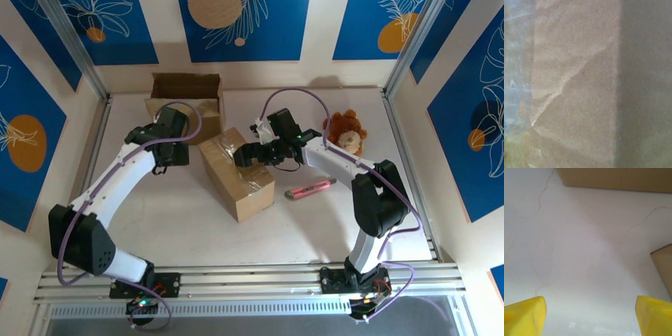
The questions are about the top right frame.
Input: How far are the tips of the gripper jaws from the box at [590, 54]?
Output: The separation between the fingertips and the box at [590, 54] measures 51 millimeters.
